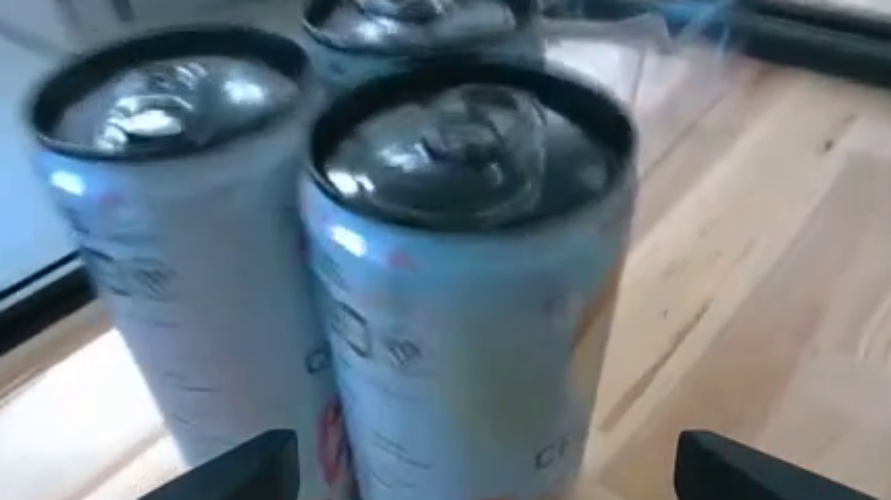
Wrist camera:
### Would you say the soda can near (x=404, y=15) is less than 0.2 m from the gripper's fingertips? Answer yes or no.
Yes.

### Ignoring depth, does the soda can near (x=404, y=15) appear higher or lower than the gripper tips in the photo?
Higher.

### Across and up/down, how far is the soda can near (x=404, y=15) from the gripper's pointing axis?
Left by 0.017 m / up by 0.073 m.

